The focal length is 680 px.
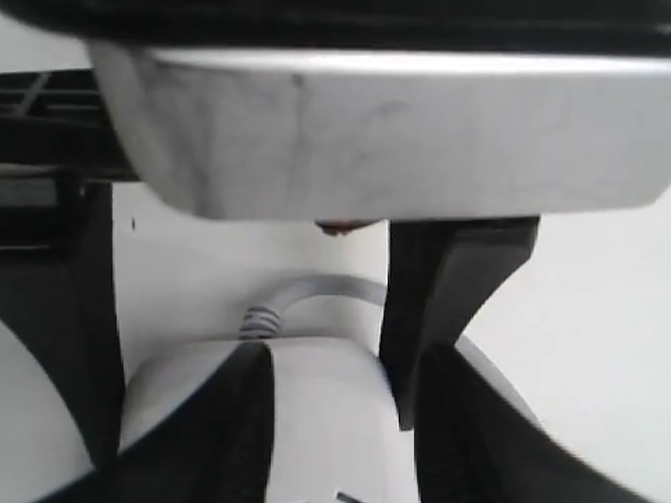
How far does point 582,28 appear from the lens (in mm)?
65

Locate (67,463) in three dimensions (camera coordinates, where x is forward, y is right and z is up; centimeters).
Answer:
(18.7, -7.2, -5.7)

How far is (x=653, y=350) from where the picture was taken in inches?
9.21

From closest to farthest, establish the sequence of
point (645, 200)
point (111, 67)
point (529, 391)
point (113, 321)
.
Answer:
point (111, 67)
point (645, 200)
point (113, 321)
point (529, 391)

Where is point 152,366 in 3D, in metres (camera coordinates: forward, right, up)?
(0.176, -0.047, -0.029)

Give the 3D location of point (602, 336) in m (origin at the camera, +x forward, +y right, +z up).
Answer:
(0.233, 0.090, -0.029)

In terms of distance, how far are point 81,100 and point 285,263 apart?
103 millimetres

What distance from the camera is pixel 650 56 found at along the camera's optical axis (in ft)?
0.220

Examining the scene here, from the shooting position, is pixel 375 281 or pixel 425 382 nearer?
pixel 425 382

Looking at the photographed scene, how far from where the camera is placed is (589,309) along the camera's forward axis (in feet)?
0.781

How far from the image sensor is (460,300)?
0.524ft

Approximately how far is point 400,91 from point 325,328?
0.161 metres

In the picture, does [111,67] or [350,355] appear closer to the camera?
[111,67]

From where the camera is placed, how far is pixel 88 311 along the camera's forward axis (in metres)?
0.146

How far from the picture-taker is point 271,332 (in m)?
0.194

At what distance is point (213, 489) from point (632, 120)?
58 millimetres

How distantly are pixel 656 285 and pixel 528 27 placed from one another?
210 mm

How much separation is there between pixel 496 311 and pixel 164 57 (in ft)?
0.624

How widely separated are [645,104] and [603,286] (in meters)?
0.186

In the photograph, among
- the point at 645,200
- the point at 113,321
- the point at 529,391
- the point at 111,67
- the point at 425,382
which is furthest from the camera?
the point at 529,391

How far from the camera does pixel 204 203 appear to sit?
0.072 meters

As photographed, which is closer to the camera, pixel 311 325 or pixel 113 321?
pixel 113 321

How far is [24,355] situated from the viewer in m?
0.200
